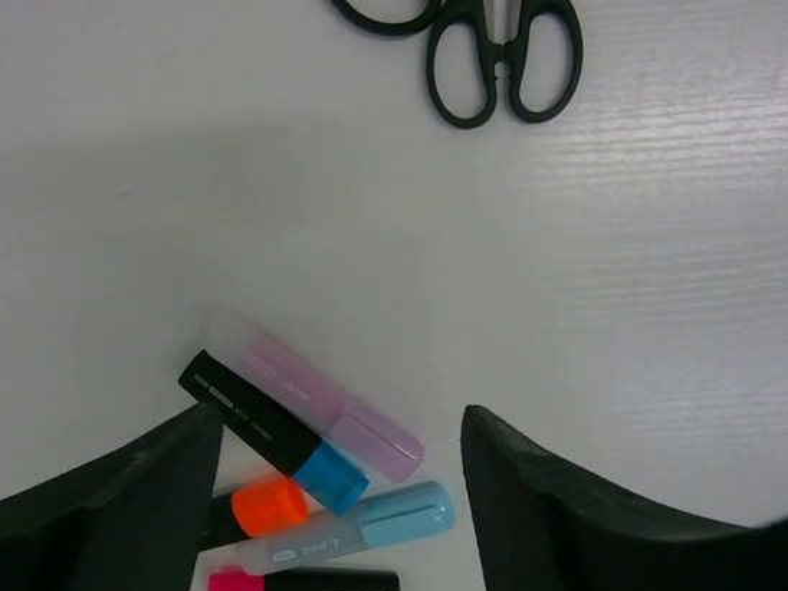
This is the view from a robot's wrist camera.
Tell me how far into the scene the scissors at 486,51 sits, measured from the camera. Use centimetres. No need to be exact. I'd estimate 22 cm.
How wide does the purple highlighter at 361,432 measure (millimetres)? About 24 mm, judging by the image.
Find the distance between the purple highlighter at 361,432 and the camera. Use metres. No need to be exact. Somewhere near 0.26 m.
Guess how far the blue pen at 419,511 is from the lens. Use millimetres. Somewhere near 272 mm.
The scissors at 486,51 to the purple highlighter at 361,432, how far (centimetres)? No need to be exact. Looks like 17 cm.
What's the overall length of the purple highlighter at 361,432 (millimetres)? About 118 mm.
